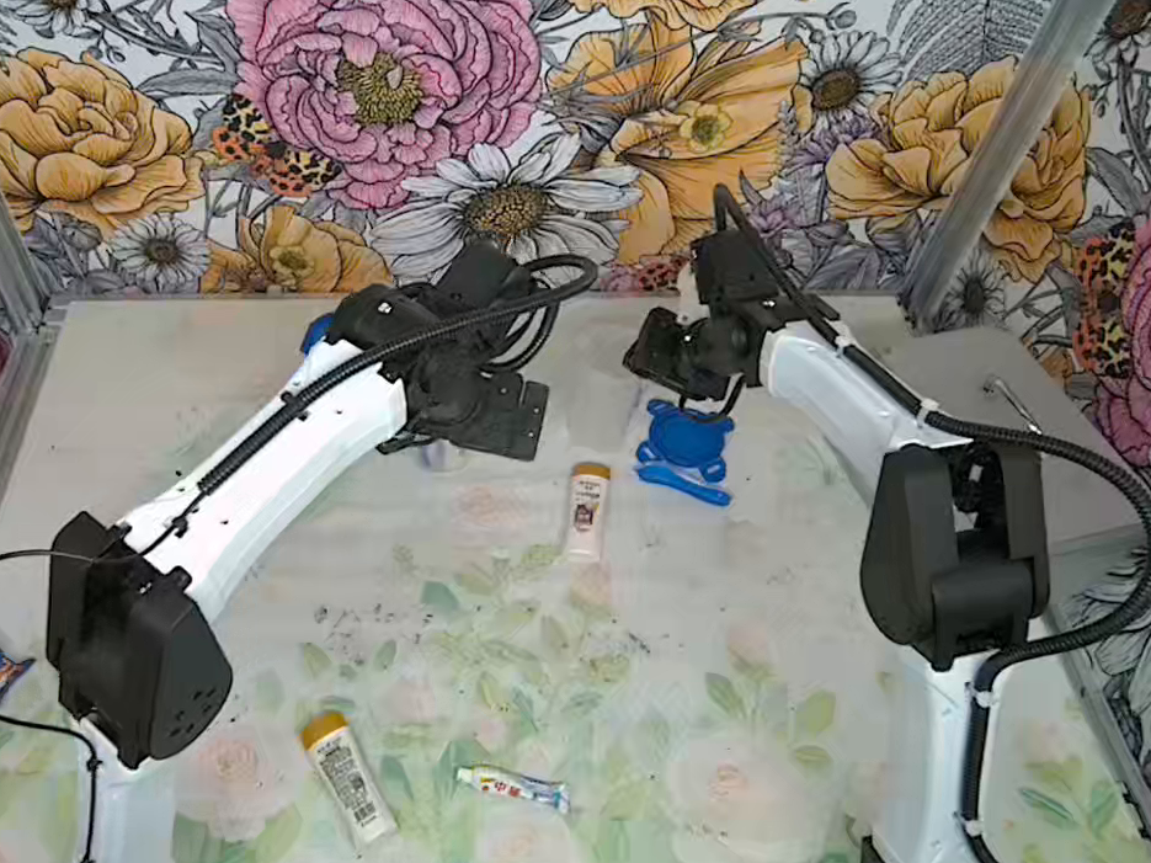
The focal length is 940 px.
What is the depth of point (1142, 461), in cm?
89.2
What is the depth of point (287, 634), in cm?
94.4
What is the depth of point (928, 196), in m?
1.158
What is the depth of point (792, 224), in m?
1.194
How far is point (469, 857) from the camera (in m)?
0.807
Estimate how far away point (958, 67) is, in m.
1.026
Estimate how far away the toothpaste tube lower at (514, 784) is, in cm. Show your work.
Edge pixels: (456, 769), (572, 798)
Real span: about 10.4 cm
Span in the image = sqrt((572 - 456)^2 + (798 - 769)^2) = 120 px
Distance = focal length * real span / span in the image = 940 * 10.4 / 120 = 81.5 cm
